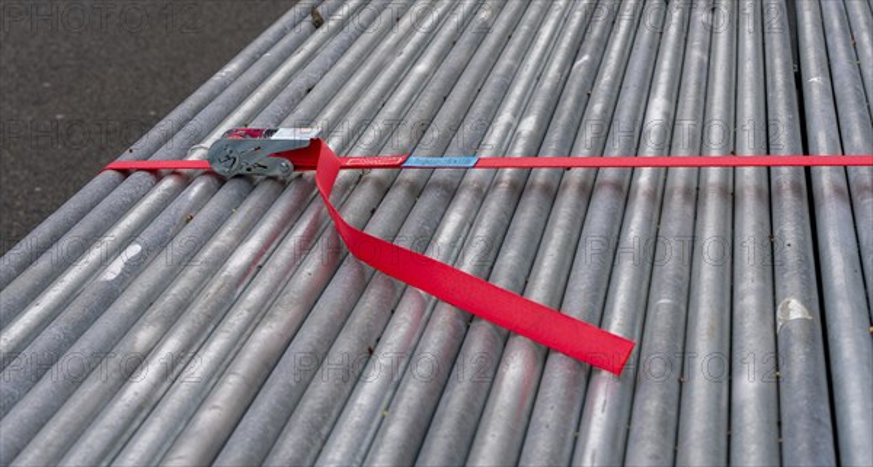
<question>What distance is the loose end of red strap at column 472, row 288 from the camera at, in feet?</question>
<answer>5.8 ft.</answer>
<question>How do the metal ratchet buckle at column 258, row 150 and the surface at column 576, row 50 compare, which is closer to the camera?</question>
<answer>The metal ratchet buckle at column 258, row 150.</answer>
<question>Is the gap between the camera and the surface at column 258, row 330 smaller than 12 ft?</question>
<answer>Yep.</answer>
